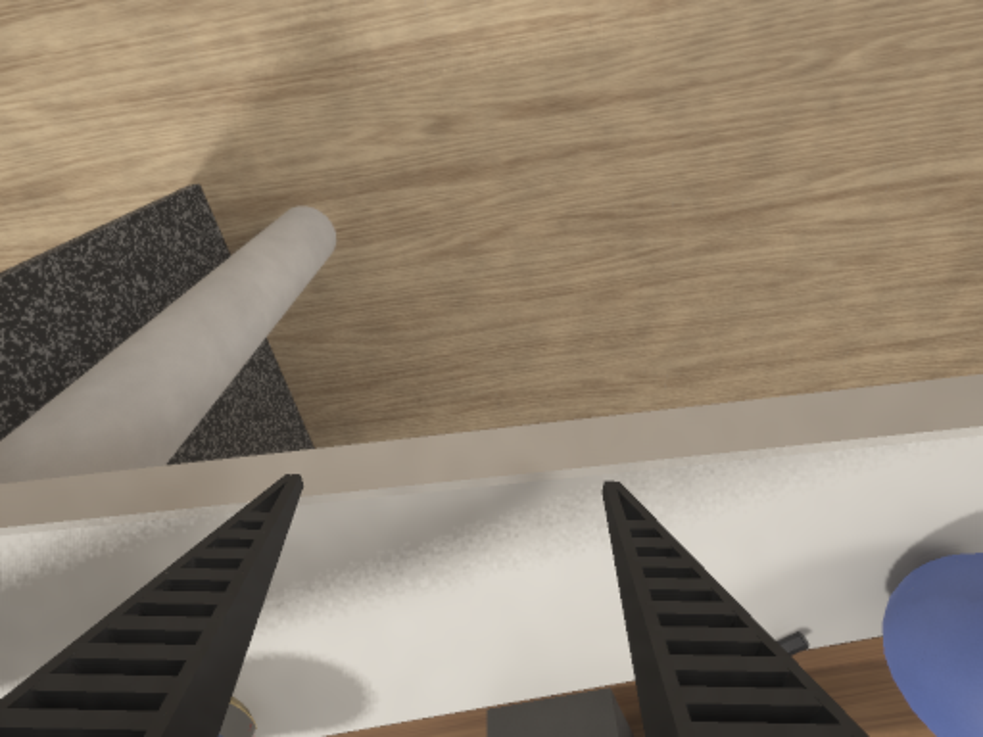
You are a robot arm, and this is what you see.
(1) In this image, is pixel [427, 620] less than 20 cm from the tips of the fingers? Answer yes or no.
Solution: yes
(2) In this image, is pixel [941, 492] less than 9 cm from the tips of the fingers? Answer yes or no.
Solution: no
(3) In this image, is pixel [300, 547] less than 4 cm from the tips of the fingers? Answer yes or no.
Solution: no
